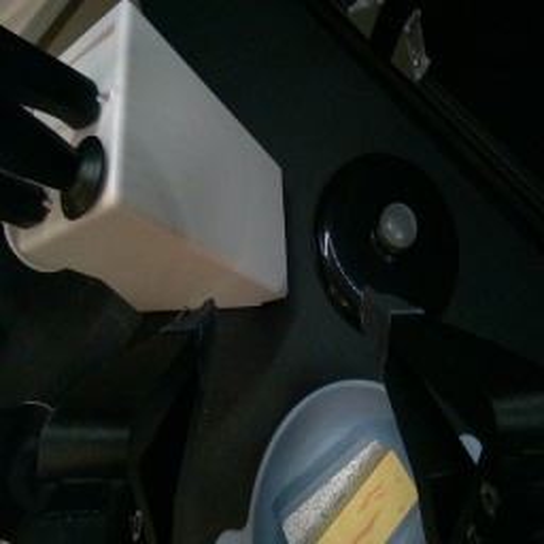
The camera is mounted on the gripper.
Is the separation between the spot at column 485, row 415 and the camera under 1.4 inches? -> No.
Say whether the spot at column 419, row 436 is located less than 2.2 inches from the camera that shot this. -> No.
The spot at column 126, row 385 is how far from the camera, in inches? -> The camera sees the spot at column 126, row 385 at a depth of 3.2 inches.
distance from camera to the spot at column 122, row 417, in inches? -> Seen from the camera, the spot at column 122, row 417 lies at a depth of 2.8 inches.
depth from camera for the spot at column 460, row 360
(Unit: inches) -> The image puts the spot at column 460, row 360 at a depth of 3.4 inches.
